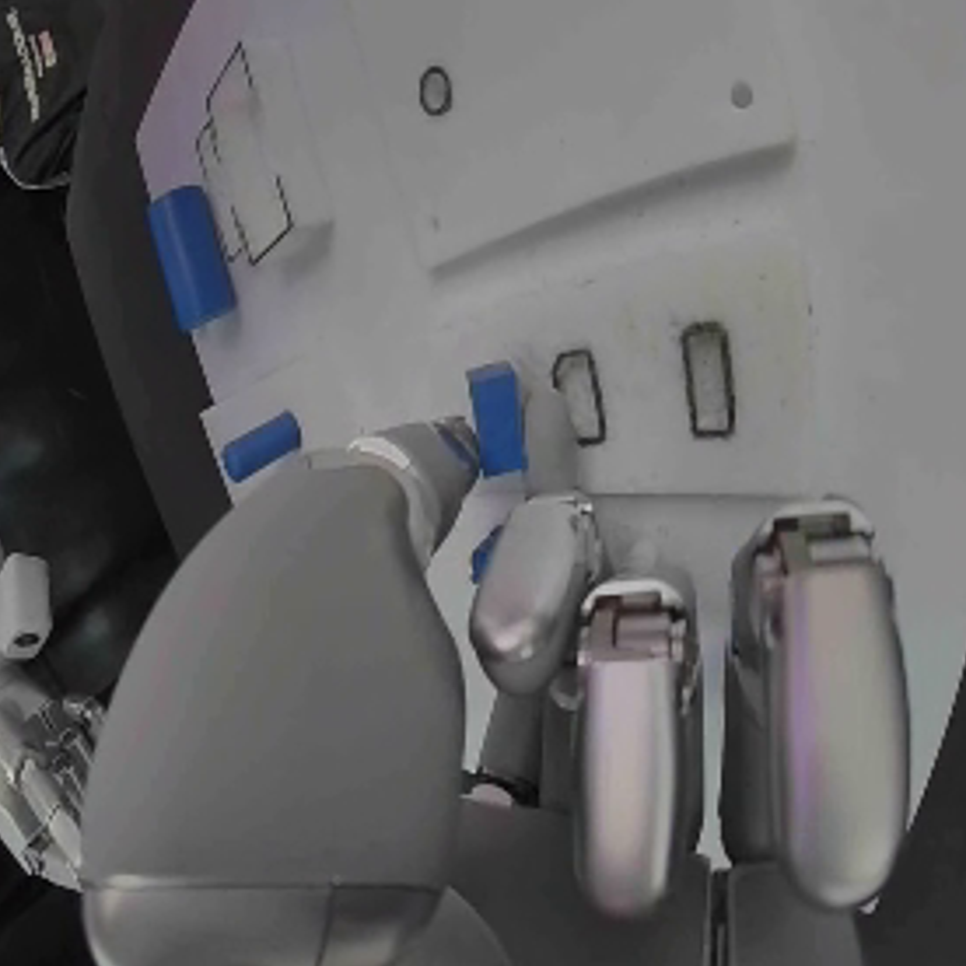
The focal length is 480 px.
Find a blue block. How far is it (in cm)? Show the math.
Position in the image: (187, 243)
Endpoints: (171, 190), (210, 321)
Span in the image = sqrt((210 - 171)^2 + (321 - 190)^2) = 137 px
Real span ≈ 6.1 cm
Depth = focal length * real span / span in the image = 480 * 6.1 / 137 = 21.4 cm
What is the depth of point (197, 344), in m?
0.27
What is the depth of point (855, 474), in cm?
9.5
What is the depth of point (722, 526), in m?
0.12
